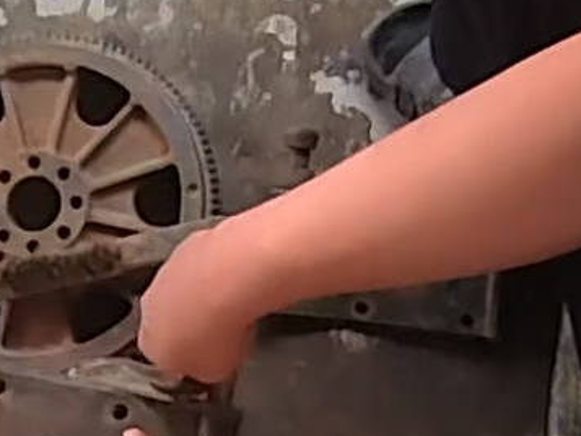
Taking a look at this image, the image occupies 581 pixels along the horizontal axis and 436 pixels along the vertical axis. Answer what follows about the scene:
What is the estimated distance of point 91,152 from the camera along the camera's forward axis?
0.92m

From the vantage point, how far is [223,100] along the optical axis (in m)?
0.96

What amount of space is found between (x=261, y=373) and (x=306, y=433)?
6.6 centimetres

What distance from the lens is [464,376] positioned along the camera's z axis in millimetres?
918

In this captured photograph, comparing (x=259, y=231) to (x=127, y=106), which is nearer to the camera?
(x=259, y=231)

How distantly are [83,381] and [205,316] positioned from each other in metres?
0.22

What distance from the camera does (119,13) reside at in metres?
0.98

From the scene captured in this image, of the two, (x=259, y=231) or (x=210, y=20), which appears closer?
(x=259, y=231)

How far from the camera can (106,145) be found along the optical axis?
36.25 inches

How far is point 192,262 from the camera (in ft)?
2.00

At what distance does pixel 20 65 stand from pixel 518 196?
0.58m

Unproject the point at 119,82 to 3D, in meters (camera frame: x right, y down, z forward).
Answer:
(-0.153, -0.121, 0.932)

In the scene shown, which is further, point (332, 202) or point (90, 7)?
point (90, 7)

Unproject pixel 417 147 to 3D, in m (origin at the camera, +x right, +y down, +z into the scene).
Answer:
(0.063, -0.035, 0.518)

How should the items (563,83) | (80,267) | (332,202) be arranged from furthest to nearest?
1. (80,267)
2. (332,202)
3. (563,83)

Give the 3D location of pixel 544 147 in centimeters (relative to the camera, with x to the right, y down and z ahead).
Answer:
(11.5, -3.2, 47.5)

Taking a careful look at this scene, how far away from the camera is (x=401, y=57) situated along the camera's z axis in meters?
0.89

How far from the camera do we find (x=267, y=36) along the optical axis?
3.156ft

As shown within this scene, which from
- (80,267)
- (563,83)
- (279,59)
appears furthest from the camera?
(279,59)

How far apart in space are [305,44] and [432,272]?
1.524 feet

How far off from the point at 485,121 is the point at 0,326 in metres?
0.55

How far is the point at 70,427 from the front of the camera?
0.75m

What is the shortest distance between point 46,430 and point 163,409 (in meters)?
0.08
